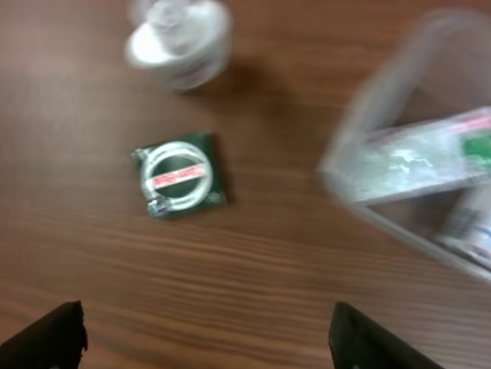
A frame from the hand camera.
The green pack: which way does the container near <469, 65> have to move to get there, right or left? Left.
Moving the container near <469, 65> horizontally to reach the bottle: right or left? Left.
which way does the bottle move in the image to get to the green pack, up or down? Down.
